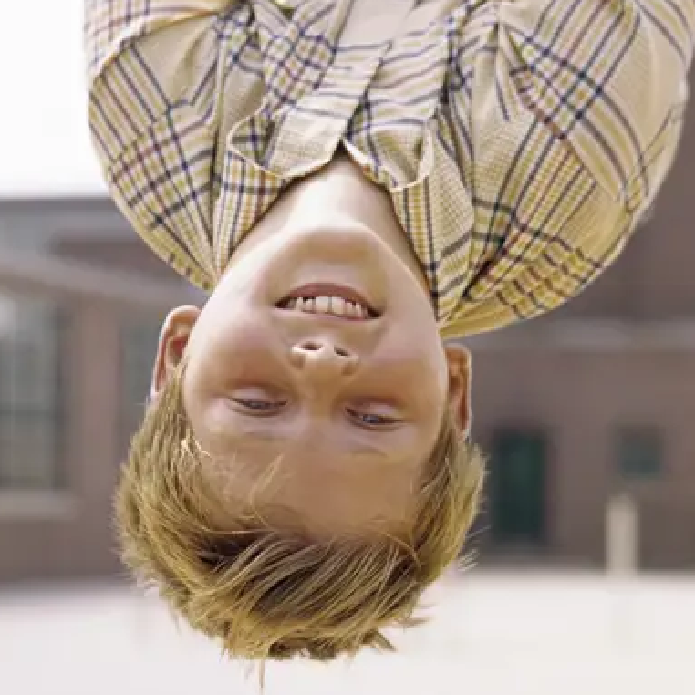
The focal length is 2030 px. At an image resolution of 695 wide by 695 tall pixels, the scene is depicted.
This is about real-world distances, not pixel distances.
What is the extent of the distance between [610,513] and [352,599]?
1385 inches

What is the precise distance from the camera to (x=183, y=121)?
2968 mm

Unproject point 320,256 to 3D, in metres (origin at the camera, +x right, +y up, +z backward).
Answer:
(-0.04, 0.12, -2.69)

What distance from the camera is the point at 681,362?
3779cm

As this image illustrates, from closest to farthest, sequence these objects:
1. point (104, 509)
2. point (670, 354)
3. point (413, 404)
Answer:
point (413, 404) < point (104, 509) < point (670, 354)

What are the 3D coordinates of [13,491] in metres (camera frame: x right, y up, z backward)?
(-4.82, -2.08, -29.03)

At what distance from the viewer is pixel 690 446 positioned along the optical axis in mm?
37476

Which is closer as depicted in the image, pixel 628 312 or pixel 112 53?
pixel 112 53

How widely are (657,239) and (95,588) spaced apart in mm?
14865

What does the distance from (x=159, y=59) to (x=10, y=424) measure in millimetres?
26113

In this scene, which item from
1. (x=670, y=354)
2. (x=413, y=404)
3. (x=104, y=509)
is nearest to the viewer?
(x=413, y=404)

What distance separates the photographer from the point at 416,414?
277 cm

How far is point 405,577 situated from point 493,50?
788 mm

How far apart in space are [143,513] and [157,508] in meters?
0.06

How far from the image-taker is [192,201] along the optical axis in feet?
9.83

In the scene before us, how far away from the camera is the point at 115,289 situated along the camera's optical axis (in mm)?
31203

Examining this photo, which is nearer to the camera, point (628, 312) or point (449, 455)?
point (449, 455)

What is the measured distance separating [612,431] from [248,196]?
35540 millimetres

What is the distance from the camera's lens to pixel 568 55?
2.97 m

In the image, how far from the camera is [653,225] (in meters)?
39.6

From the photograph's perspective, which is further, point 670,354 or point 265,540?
point 670,354

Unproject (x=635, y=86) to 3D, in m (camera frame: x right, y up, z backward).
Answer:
(0.42, 0.38, -3.02)

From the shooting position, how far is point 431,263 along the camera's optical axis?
9.36ft
